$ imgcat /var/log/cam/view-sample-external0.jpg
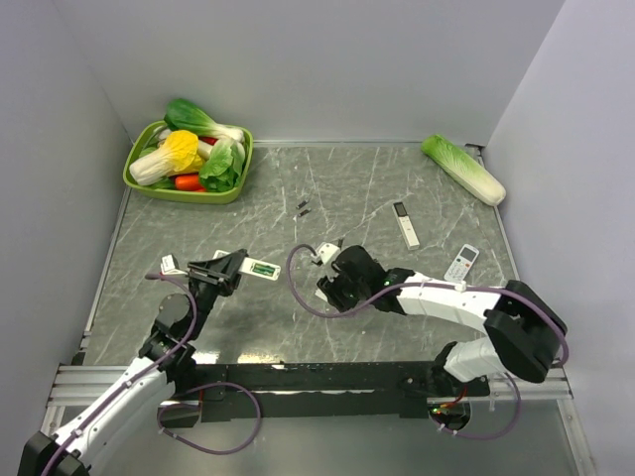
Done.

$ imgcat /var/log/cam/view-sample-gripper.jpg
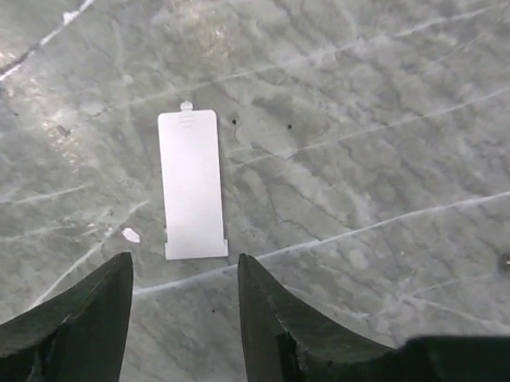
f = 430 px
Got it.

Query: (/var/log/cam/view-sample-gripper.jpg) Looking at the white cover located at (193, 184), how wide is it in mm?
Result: 24 mm
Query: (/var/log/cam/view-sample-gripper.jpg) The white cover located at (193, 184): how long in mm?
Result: 65 mm
